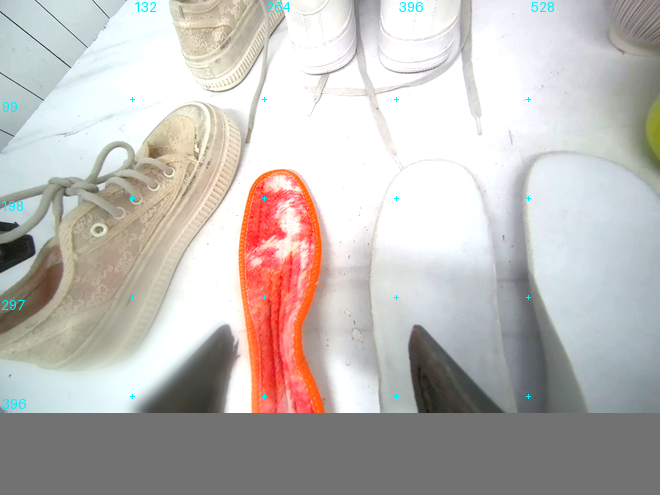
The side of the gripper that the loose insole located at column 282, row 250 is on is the left.
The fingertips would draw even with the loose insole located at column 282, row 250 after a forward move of 9.6 cm.
